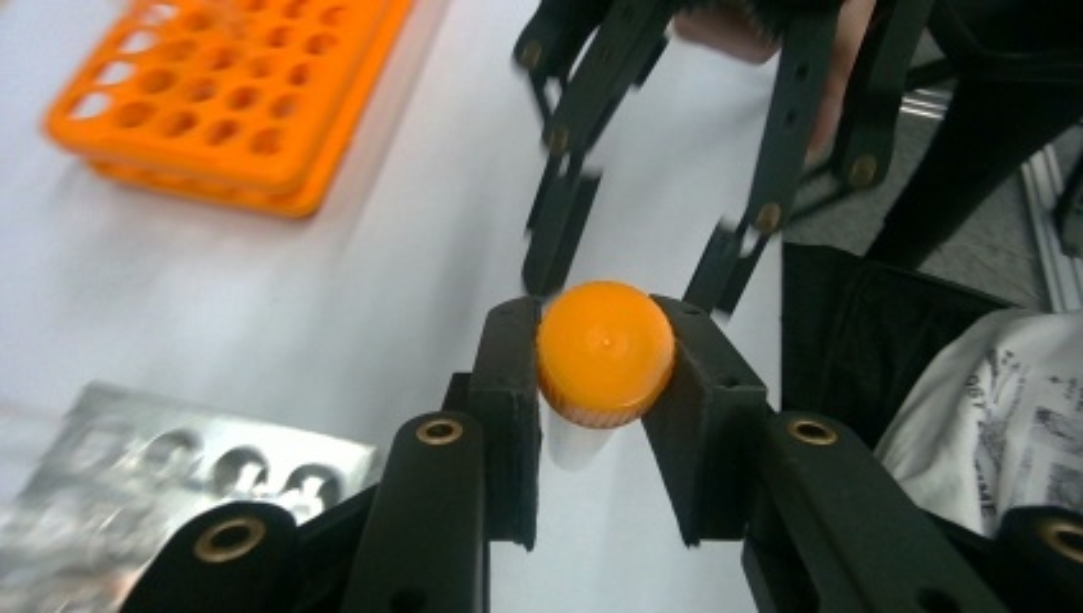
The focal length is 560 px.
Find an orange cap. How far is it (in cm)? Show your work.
Position in the image: (606, 343)
Edge pixels: (605, 282), (605, 427)
Span in pixels = 427 - 282 = 145 px
Actual span: about 2.3 cm
Depth = focal length * actual span / span in pixels = 560 * 2.3 / 145 = 8.9 cm
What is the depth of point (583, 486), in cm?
25.0
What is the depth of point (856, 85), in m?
0.122
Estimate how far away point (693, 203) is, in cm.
31.8
